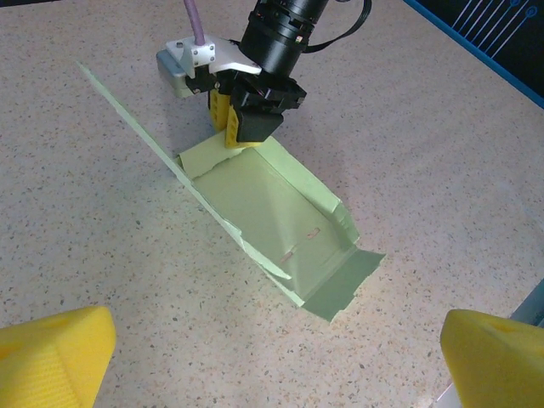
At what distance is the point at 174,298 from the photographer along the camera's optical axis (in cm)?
30.3

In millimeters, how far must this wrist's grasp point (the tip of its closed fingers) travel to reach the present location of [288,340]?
231

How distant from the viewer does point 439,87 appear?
57.7cm

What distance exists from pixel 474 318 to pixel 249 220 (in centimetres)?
29.0

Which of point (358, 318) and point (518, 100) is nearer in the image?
point (358, 318)

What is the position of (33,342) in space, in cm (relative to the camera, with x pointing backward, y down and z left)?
(-7.0, 3.0, 5.1)

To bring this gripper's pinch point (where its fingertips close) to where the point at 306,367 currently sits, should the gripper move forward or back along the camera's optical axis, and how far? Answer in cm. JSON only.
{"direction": "forward", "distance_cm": 20.2}

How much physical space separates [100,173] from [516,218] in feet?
1.733

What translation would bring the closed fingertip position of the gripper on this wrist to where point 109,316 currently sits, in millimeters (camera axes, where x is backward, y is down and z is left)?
(0, -2, 47)

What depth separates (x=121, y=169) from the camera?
0.363m

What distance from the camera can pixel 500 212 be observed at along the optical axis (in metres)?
0.446

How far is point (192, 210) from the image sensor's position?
13.96 inches

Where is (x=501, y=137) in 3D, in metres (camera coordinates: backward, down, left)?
(-0.536, -0.108, -0.376)

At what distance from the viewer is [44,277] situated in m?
0.290

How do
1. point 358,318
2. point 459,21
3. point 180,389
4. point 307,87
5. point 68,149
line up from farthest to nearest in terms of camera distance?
1. point 459,21
2. point 307,87
3. point 68,149
4. point 358,318
5. point 180,389

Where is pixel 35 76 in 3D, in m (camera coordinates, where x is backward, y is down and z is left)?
(-0.408, -0.158, 0.295)

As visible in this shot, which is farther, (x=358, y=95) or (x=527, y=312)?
(x=358, y=95)

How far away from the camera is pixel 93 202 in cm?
33.6

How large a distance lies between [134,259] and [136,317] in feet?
0.179

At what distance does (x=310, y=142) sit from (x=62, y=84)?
323mm

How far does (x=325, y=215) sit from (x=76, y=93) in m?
0.340

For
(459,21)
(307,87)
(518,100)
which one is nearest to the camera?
(307,87)

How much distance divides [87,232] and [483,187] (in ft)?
1.648

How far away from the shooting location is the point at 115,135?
0.385m

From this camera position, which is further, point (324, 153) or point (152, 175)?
point (324, 153)

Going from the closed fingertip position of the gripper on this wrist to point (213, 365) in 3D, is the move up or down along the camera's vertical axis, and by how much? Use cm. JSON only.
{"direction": "down", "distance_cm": 10.4}

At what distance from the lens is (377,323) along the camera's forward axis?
0.330 metres
